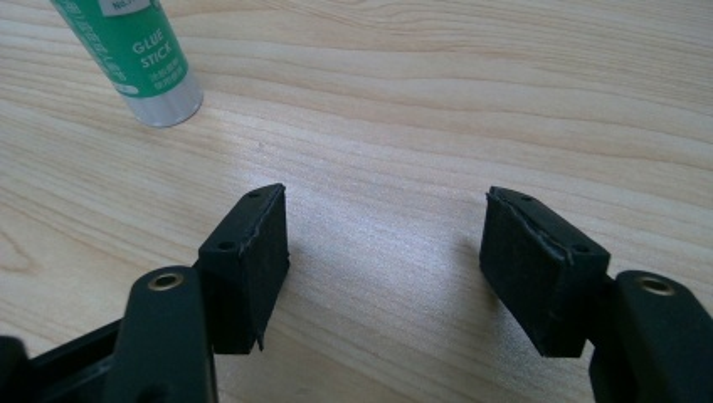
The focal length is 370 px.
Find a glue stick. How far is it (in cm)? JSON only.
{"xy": [133, 54], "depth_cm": 10.7}
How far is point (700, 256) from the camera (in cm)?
10.8
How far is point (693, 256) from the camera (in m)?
0.108
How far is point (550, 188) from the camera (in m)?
0.119
